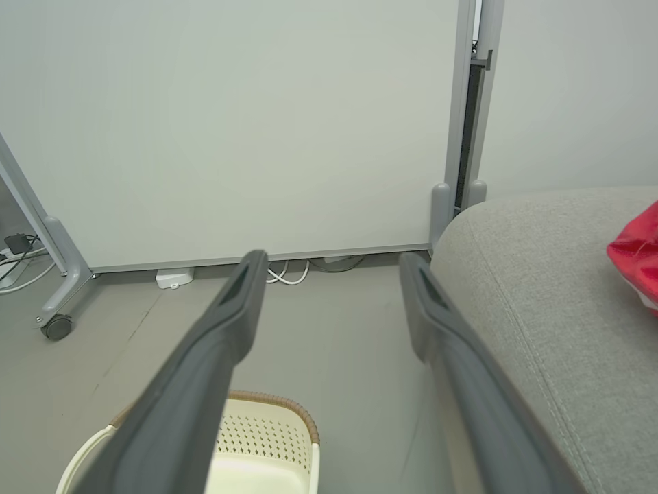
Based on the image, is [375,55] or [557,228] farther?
[375,55]

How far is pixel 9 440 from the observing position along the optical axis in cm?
60.4

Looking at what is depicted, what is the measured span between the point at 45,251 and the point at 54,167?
599 mm

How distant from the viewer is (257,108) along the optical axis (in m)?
0.660

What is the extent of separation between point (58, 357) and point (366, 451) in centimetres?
72.9

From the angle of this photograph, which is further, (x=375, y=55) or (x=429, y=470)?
(x=375, y=55)

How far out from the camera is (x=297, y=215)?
803 mm

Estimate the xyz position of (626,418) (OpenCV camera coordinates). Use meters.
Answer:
(0.189, 0.110, 0.199)

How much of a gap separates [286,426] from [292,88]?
581mm

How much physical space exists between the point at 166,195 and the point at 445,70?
25.75 inches

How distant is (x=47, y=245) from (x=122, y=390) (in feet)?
1.740

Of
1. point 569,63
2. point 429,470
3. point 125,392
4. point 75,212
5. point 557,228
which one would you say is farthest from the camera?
point 75,212

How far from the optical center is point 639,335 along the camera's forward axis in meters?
0.237

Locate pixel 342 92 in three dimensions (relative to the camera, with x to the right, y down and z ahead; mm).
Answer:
(26, -298, 637)

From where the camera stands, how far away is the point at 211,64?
0.618 meters

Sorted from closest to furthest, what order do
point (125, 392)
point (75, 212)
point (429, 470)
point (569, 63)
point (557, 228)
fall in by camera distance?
point (557, 228)
point (429, 470)
point (569, 63)
point (125, 392)
point (75, 212)

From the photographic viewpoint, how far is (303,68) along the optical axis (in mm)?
616

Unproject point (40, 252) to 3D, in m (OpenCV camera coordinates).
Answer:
(-1.019, 0.021, 1.164)

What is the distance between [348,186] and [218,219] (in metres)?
0.326

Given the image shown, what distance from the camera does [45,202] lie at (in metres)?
0.802

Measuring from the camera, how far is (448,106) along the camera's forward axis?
646 millimetres

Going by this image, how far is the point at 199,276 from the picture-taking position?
958 millimetres

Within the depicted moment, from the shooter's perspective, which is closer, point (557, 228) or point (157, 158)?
point (557, 228)
